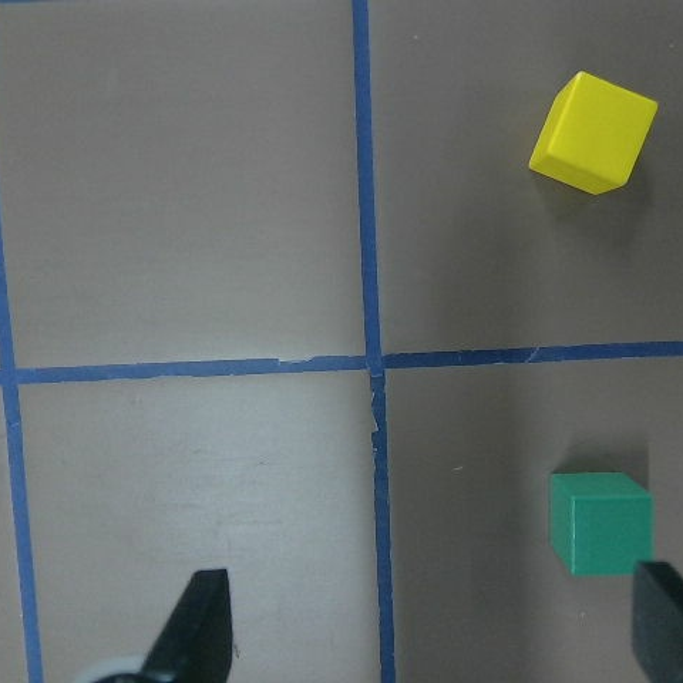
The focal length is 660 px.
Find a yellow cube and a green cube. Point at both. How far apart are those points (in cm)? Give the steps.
Yellow cube: at (596, 124), depth ~ 36.8 cm
Green cube: at (601, 508), depth ~ 39.2 cm
Gap across the image ~ 22.1 cm
Depth gap = 39.2 - 36.8 = 2.4 cm
Distance = sqrt(gap across the image**2 + depth gap**2) = sqrt(22.1**2 + 2.4**2) = 22.2 cm
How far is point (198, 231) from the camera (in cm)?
42.3
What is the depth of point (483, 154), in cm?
41.9
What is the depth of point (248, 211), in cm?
42.2
